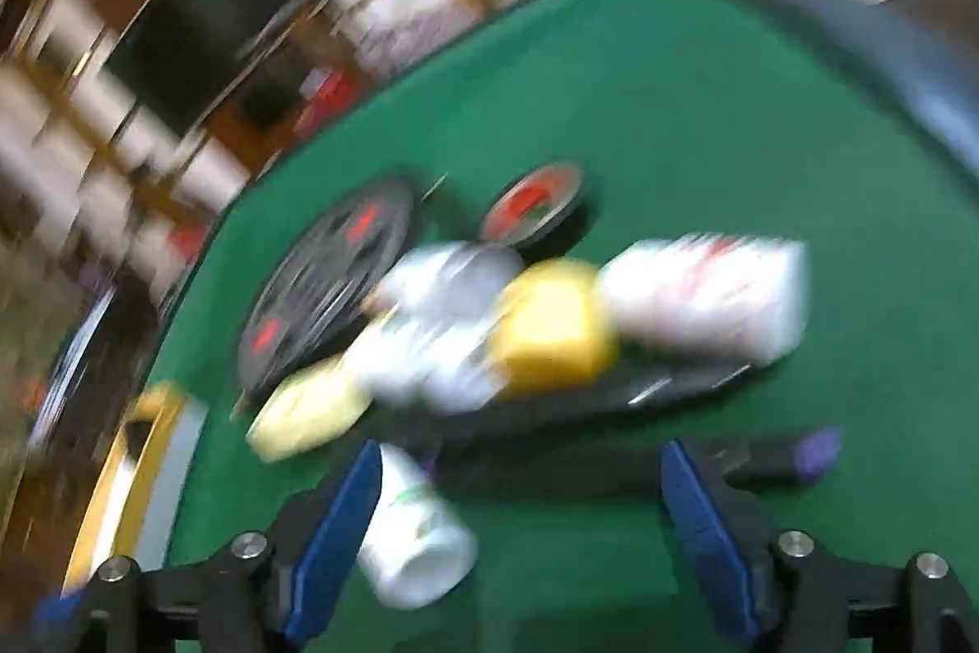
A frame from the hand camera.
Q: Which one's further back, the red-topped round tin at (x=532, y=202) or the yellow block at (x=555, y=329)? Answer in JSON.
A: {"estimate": "red-topped round tin"}
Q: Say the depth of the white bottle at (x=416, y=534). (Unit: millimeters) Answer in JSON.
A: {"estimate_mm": 162}
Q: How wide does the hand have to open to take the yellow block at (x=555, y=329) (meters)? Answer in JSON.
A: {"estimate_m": 0.047}
